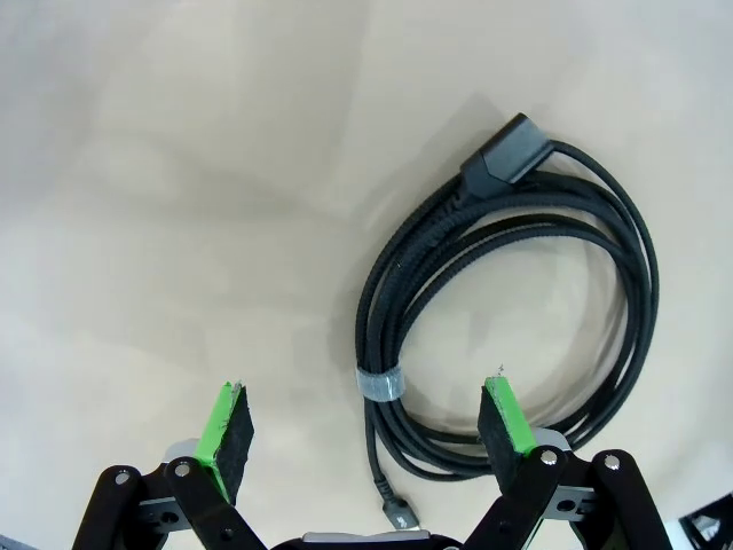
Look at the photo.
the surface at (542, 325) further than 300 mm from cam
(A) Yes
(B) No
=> B
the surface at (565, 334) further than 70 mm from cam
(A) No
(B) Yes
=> B
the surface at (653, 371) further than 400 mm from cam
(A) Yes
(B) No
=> B
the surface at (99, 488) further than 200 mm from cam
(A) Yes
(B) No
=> B
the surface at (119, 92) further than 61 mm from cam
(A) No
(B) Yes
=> B
